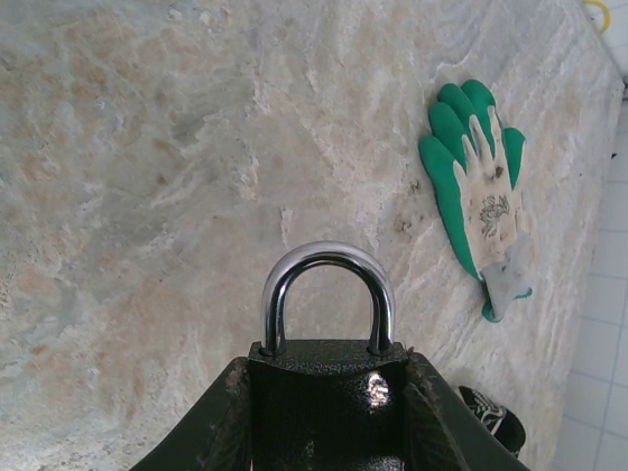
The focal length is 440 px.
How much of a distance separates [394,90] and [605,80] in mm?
427

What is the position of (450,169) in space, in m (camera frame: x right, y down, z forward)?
(0.106, -0.051, 0.338)

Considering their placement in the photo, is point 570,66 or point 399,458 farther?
point 570,66

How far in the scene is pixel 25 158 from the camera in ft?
0.61

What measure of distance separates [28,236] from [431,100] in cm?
29.0

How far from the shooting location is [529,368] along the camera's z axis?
0.49 metres

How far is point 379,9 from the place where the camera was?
307mm

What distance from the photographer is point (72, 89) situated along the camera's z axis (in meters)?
0.19

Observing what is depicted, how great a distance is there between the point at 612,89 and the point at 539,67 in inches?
8.81

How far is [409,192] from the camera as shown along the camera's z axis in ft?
1.11

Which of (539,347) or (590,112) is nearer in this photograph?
(539,347)

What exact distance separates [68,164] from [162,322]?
8.8 centimetres

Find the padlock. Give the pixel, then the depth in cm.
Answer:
(323, 430), 9.1 cm

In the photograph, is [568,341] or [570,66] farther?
[568,341]

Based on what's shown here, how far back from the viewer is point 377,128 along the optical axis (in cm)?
31.3

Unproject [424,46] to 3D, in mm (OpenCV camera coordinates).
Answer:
(87, -148, 340)

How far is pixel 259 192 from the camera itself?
0.26 metres

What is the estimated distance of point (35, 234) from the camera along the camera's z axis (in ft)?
0.62
